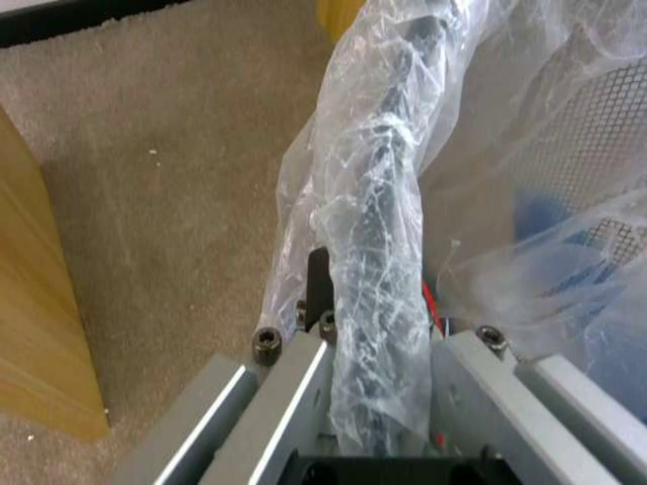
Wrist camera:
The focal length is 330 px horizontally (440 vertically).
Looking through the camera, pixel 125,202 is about 57.1 centimeters away.
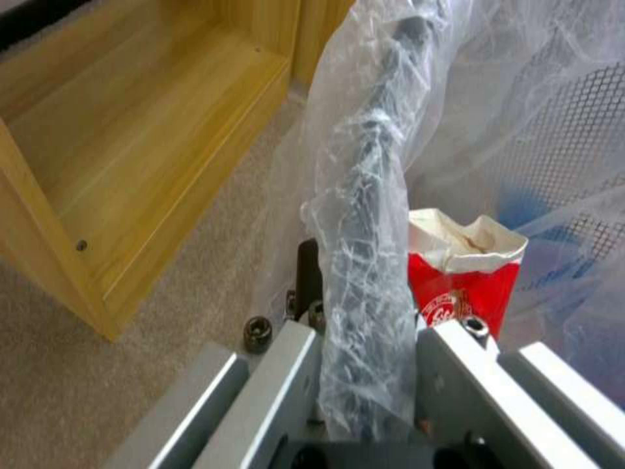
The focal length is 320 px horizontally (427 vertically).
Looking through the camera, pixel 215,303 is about 55.5 centimeters away.
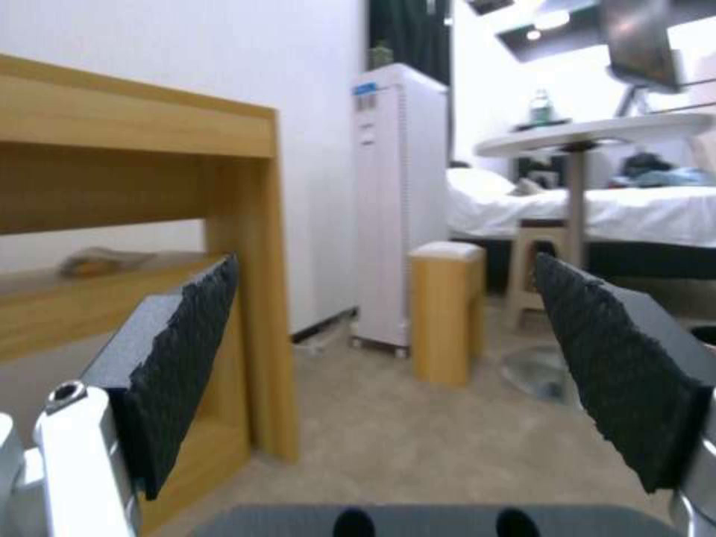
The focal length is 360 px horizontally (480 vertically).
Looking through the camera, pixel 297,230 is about 200.1 centimeters away.
